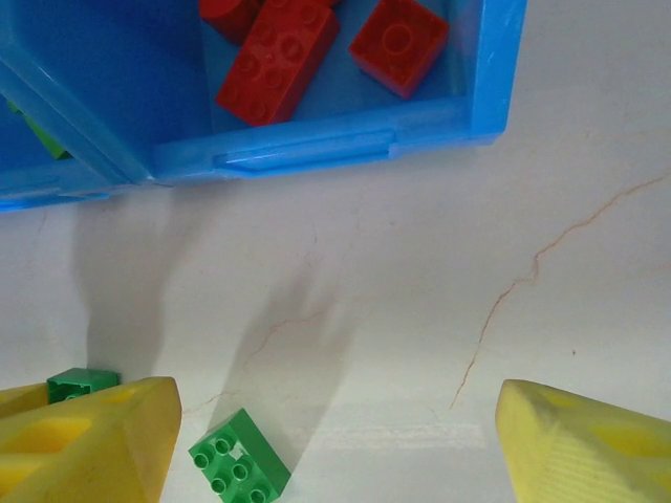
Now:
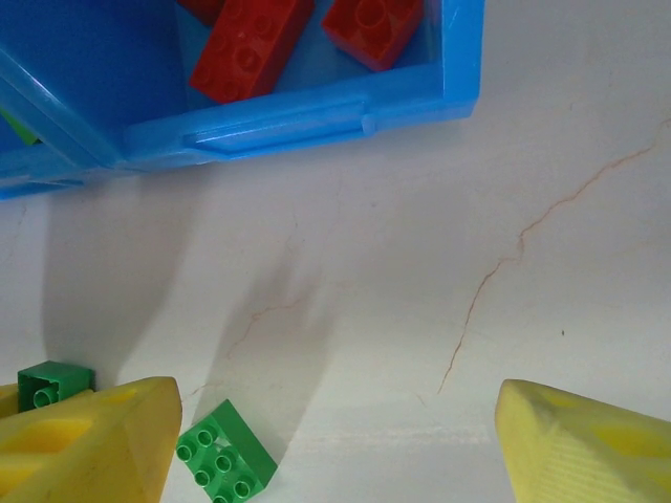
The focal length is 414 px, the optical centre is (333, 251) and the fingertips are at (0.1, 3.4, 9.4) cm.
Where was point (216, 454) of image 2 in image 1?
[232, 462]
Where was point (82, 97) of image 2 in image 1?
[115, 116]
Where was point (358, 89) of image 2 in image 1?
[387, 117]
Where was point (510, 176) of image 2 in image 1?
[526, 200]
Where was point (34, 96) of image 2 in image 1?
[66, 112]
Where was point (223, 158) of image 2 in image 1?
[249, 176]
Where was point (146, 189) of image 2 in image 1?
[168, 201]
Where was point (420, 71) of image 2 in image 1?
[450, 104]
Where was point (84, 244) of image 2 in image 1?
[105, 253]
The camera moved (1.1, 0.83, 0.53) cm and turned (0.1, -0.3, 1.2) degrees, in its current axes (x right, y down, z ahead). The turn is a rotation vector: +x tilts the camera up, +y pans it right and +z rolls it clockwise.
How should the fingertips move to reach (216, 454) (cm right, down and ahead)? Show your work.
Match in image 1: (232, 462)
Lens distortion: small
Corrected for the turn = (232, 462) rotated by (-0.1, 0.3, -1.2) degrees = (239, 465)
Parallax in x = 239 - 216 = 23 px
Pixels from centre = 239 - 333 = -94 px
Depth = (focal length * move right - pixels from centre * move ahead) / parallax = (414 * 1.1 - (-94) * 0.53) / 23 = (455.4 - (-49.82)) / 23 = 505.22 / 23 = 22.0 cm
Right of the camera = (x - centre x) * depth / focal length = (216 - 333) * 22.0 / 414 = -6.2 cm
Down from the camera = (y - centre y) * depth / focal length = (454 - 251) * 22.0 / 414 = 10.8 cm
Offset = (right, down, depth) - fingertips = (-6.2, 10.8, 22.0) - (0.1, 3.4, 9.4) = (-6.3, 7.4, 12.6) cm
Between the fingers? no
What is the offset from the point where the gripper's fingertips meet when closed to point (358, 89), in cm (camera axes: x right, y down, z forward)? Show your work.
Match in image 1: (387, 117)
Lens distortion: small
Corrected for the turn = (387, 117) rotated by (-0.1, 0.3, -1.2) degrees = (386, 117)
Parallax in x = 386 - 358 = 28 px
Pixels from centre = 386 - 333 = 53 px
Depth = (focal length * move right - pixels from centre * move ahead) / parallax = (414 * 1.1 - 53 * 0.53) / 28 = (455.4 - 28.09) / 28 = 427.31 / 28 = 15.3 cm
Right of the camera = (x - centre x) * depth / focal length = (358 - 333) * 15.3 / 414 = 0.9 cm
Down from the camera = (y - centre y) * depth / focal length = (89 - 251) * 15.3 / 414 = -6.0 cm
Offset = (right, down, depth) - fingertips = (0.9, -6.0, 15.3) - (0.1, 3.4, 9.4) = (0.8, -9.4, 5.9) cm
Between the fingers? no
